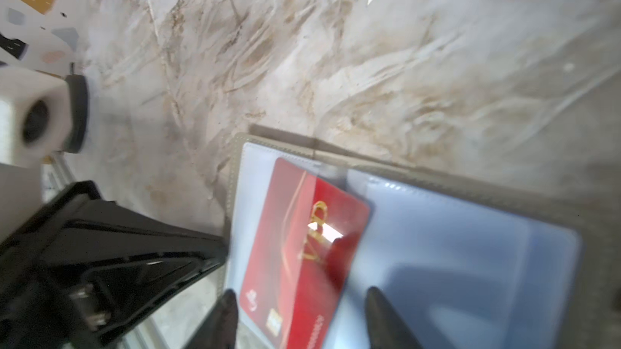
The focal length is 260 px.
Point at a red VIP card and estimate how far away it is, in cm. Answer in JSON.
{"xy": [313, 220], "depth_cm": 11.8}
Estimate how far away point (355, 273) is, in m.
0.107
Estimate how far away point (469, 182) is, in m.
0.092
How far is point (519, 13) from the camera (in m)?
0.086
